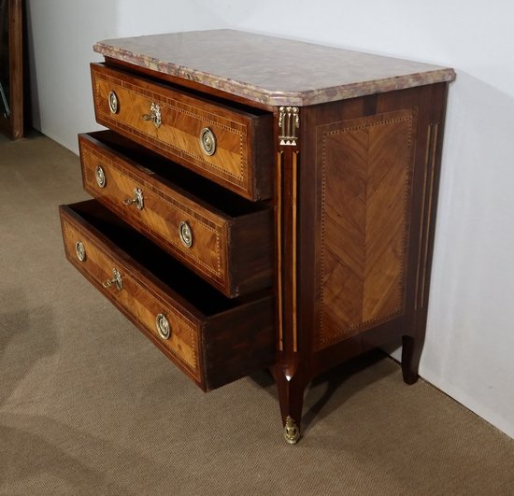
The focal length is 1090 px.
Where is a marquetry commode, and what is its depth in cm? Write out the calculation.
Location: (262, 204)
Edges: (96, 117), (427, 282)
Span in pixels = √((427 - 96)² + (282 - 117)²) = 370 px
Physical span ≈ 86.5 cm
Depth = focal length × physical span / span in pixels = 1090 × 86.5 / 370 = 254.8 cm
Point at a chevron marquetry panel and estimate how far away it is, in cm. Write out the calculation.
Location: (363, 222)
Edges: (351, 334), (374, 116)
Span in pixels = √((374 - 351)² + (334 - 116)²) = 219 px
Physical span ≈ 51.1 cm
Depth = focal length × physical span / span in pixels = 1090 × 51.1 / 219 = 254.3 cm
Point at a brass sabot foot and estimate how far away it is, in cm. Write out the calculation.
Location: (291, 432)
Edges: (289, 417), (292, 444)
Span in pixels = √((292 - 289)² + (444 - 417)²) = 27 px
Physical span ≈ 6.6 cm
Depth = focal length × physical span / span in pixels = 1090 × 6.6 / 27 = 266.4 cm
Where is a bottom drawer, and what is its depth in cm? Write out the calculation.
Location: (169, 299)
Edges: (59, 207), (266, 366)
Span in pixels = √((266 - 59)² + (366 - 207)²) = 261 px
Physical span ≈ 64.0 cm
Depth = focal length × physical span / span in pixels = 1090 × 64.0 / 261 = 267.3 cm
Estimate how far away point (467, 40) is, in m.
2.497
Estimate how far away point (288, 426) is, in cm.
263.1
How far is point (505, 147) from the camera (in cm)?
248.3
